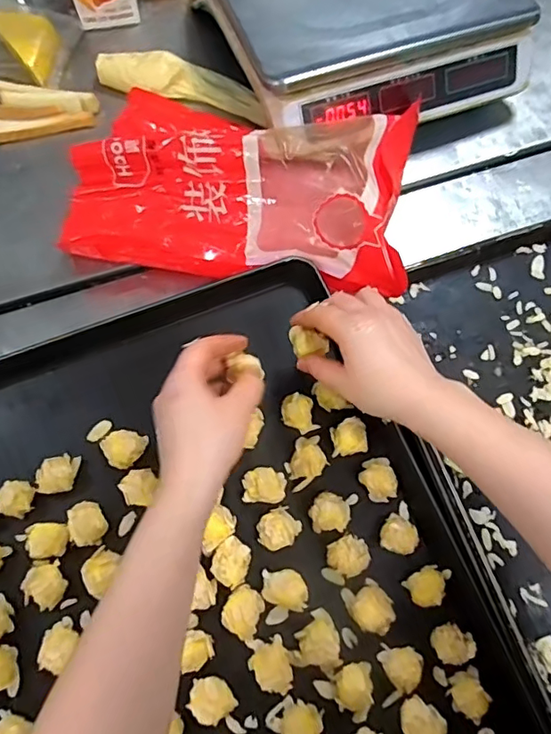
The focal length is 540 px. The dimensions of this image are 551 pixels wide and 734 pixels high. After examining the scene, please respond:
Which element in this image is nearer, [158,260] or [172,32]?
[158,260]

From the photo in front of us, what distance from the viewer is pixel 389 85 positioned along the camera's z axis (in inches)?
22.95

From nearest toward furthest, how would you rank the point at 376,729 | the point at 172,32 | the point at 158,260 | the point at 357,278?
the point at 376,729 → the point at 357,278 → the point at 158,260 → the point at 172,32

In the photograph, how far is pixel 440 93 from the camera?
0.607 meters

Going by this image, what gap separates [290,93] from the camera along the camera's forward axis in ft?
1.823

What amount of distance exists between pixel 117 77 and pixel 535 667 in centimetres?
75.2

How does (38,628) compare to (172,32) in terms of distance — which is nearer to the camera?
(38,628)

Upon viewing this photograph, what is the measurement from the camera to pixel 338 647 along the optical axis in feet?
1.441

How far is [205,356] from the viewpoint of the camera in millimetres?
423

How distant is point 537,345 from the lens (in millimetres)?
548

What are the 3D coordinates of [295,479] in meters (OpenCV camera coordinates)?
(0.020, 0.103, 0.501)

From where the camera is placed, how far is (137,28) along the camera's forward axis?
0.704 meters

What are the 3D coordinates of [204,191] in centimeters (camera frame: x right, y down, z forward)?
(-7.2, -18.0, 55.7)

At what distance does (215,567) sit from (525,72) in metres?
0.650

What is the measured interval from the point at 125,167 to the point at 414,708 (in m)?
0.558

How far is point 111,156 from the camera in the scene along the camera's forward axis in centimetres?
55.1

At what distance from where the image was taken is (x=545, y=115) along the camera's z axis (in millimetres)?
666

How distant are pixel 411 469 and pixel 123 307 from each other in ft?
1.127

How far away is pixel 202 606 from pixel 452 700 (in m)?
0.219

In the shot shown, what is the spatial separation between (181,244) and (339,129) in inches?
8.06

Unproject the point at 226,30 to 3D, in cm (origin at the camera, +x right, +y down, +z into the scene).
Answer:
(-5.4, -37.9, 60.7)

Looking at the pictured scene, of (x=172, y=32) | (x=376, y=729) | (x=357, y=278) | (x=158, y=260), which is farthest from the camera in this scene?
(x=172, y=32)

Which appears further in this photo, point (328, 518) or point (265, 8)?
point (265, 8)
